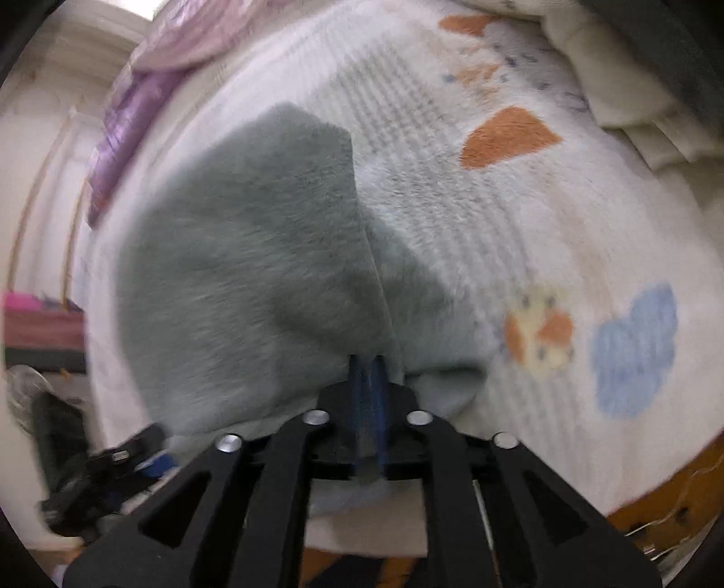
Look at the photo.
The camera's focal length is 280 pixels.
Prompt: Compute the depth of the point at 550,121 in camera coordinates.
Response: 12.8 cm.

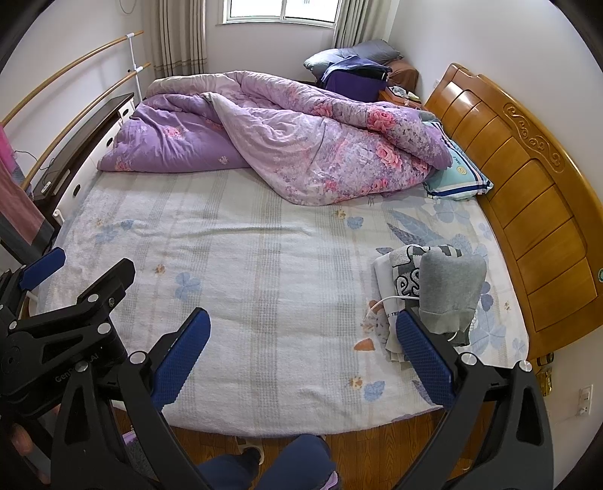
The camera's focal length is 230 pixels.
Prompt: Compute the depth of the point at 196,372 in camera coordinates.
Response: 48.4 cm.

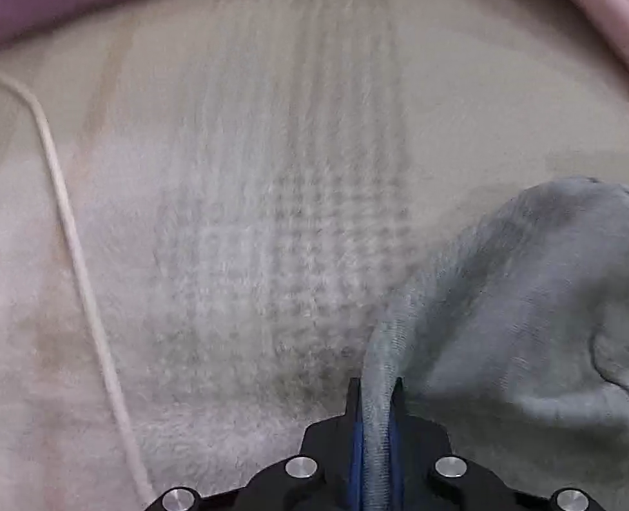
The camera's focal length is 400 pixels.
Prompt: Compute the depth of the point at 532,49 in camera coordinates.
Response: 17.0 cm.

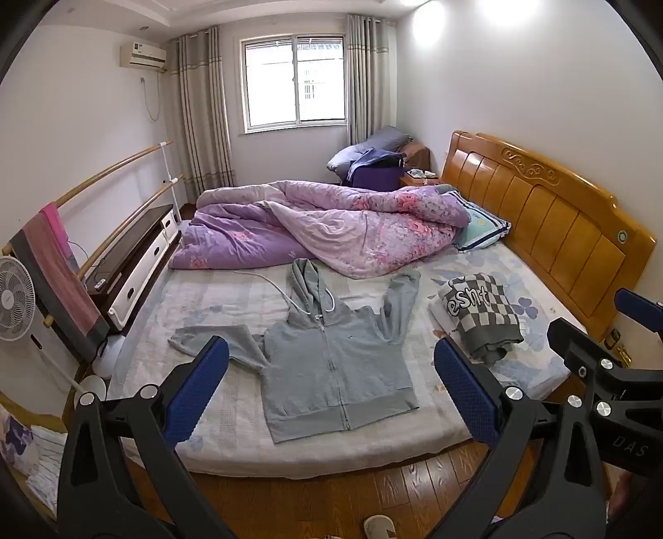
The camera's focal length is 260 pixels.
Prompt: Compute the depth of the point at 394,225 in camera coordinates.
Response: 123.7 cm.

